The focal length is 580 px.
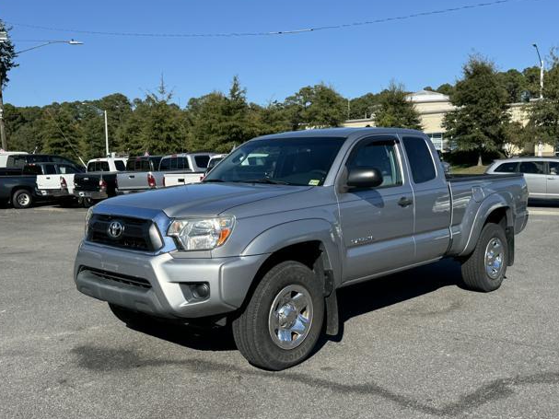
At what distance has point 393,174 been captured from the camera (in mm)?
5896

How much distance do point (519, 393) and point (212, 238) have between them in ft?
8.07

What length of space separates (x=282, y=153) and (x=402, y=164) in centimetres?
126

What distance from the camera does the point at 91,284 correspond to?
475cm

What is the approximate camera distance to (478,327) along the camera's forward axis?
5.72 metres

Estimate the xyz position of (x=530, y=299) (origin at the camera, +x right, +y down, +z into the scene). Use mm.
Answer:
(2948, 1058, 6801)

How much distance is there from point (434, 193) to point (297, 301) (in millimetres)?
2269

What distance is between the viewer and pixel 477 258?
6911 mm

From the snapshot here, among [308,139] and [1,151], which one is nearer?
[308,139]

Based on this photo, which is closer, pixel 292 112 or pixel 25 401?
pixel 25 401

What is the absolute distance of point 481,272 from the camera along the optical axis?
6950 mm

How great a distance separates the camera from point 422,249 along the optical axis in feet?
19.5

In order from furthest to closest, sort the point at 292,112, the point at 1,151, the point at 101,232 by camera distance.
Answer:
the point at 292,112
the point at 1,151
the point at 101,232

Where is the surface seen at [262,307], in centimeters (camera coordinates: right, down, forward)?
(-13, 74, 443)

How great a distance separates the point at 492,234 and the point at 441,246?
47.5 inches

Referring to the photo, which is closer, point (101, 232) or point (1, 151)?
point (101, 232)

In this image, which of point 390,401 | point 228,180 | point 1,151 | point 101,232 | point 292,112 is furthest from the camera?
point 292,112

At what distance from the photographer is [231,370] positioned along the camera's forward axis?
4.62 meters

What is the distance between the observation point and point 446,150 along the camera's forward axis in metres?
48.8

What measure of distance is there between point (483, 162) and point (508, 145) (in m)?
2.17

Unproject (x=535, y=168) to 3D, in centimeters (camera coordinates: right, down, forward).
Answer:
(854, -135, 1933)

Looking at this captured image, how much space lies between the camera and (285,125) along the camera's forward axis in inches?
1826

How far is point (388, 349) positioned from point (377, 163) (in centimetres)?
183
